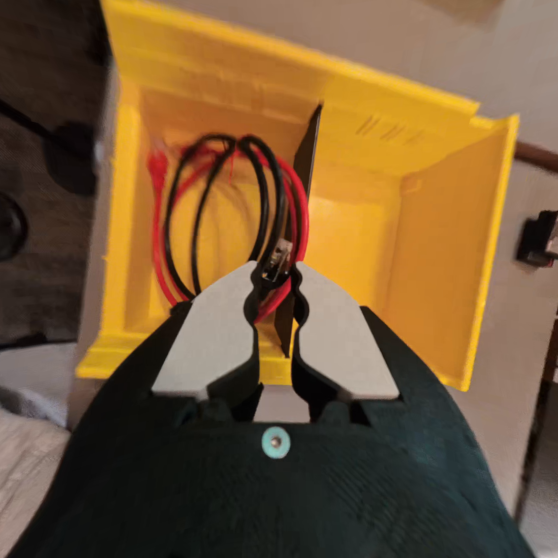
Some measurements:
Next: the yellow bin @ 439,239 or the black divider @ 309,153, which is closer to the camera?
The black divider
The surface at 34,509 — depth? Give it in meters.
0.187 m
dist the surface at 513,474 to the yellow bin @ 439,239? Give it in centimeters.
37.7 cm
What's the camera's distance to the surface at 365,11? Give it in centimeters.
24.6 cm
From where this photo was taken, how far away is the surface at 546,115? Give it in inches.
11.7 in
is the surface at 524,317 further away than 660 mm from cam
No
